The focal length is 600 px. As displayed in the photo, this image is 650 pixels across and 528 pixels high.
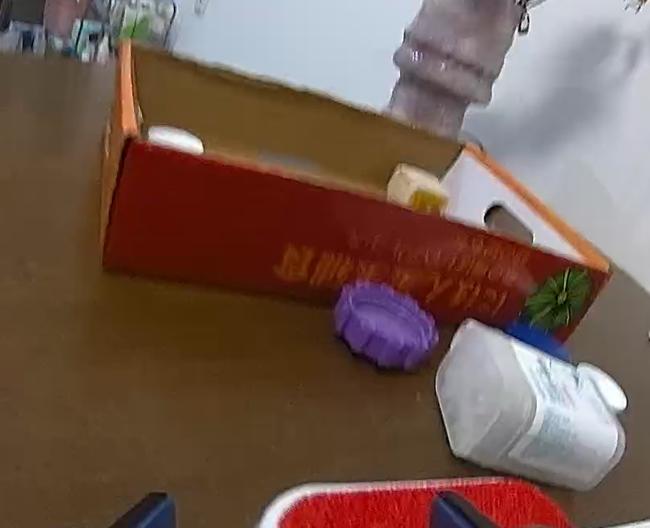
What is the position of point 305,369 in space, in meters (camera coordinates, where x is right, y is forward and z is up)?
(-0.009, 0.277, -0.048)

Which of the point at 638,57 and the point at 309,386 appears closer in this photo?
the point at 309,386

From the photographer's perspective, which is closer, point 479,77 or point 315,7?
point 479,77

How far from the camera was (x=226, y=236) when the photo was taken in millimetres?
288

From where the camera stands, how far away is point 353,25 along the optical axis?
1.263 meters

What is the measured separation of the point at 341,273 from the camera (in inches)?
12.66

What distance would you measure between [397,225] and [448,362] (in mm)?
75

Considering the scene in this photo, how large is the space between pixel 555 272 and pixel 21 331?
310 millimetres

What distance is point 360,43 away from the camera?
4.090 feet

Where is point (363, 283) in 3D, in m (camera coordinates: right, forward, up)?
(0.021, 0.327, -0.010)

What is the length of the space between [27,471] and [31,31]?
9.456 feet

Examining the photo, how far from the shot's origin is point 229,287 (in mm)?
307

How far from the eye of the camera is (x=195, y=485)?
0.635 ft

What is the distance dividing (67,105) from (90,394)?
343 millimetres

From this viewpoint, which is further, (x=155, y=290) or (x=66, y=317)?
(x=155, y=290)

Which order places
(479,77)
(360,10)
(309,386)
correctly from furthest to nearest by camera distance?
(360,10) > (479,77) > (309,386)

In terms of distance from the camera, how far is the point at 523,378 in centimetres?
25.7

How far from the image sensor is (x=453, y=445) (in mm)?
261

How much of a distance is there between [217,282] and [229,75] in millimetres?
233

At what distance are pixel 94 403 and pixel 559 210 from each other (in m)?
0.769

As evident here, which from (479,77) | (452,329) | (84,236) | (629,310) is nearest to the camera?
(84,236)

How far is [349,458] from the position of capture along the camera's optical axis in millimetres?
236

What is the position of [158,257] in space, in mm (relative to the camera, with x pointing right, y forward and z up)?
(-80, 285, 4)
